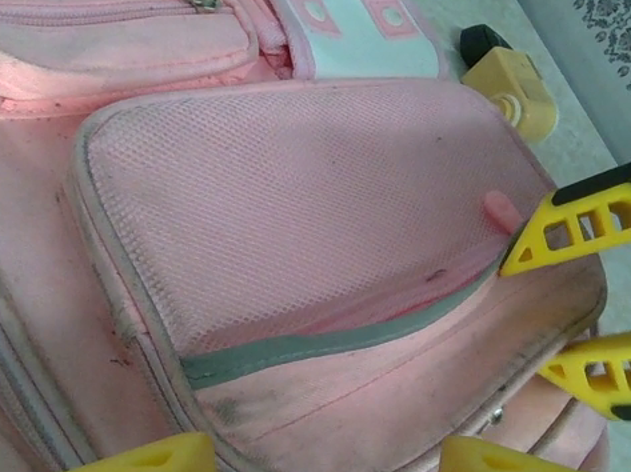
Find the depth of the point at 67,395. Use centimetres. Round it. 14 centimetres
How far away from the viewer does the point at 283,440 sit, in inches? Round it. 5 inches
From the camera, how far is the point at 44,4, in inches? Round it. 7 inches
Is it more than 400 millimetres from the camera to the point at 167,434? no
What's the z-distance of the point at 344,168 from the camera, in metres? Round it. 0.21 metres
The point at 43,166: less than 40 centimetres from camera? yes
